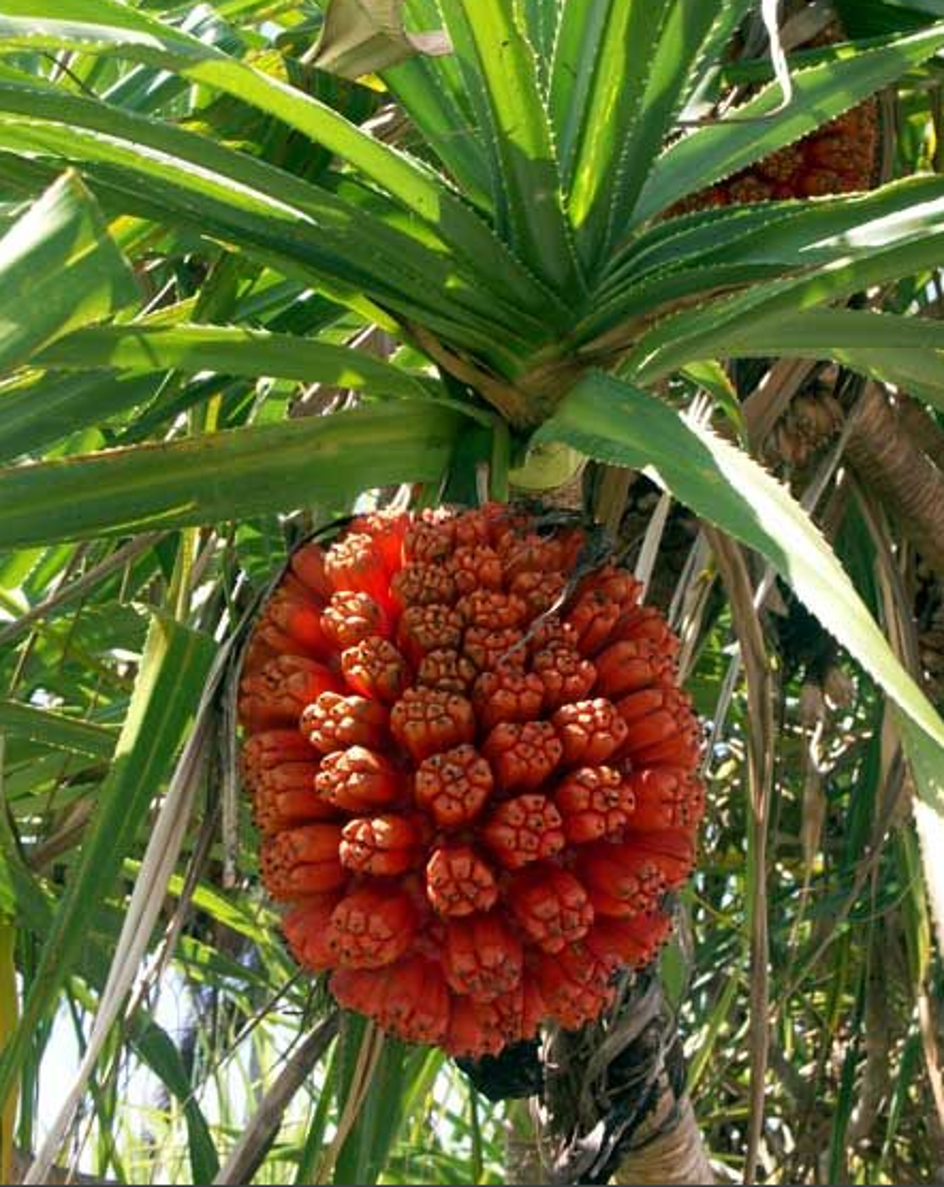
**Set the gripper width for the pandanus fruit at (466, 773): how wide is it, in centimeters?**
I'd say 18.4 centimeters.

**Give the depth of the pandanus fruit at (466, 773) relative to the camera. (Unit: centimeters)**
Depth: 124.3 centimeters.

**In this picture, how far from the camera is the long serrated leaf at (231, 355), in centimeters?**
Around 135.4 centimeters.

